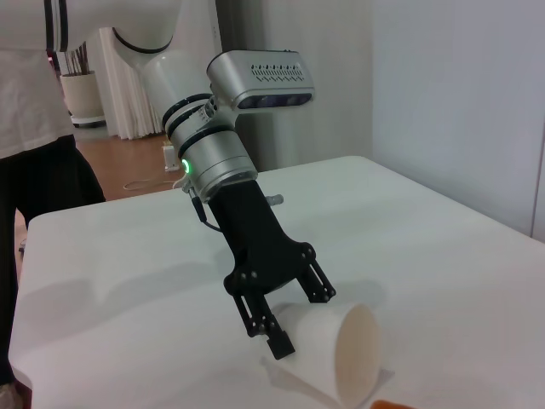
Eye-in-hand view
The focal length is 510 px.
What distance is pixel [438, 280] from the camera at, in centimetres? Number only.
60.0
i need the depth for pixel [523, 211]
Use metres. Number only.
0.732
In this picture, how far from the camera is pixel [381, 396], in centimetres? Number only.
43.5
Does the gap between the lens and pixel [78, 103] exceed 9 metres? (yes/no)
no
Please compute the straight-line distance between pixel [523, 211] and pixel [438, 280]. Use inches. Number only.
8.7
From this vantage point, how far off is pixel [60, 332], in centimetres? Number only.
53.8
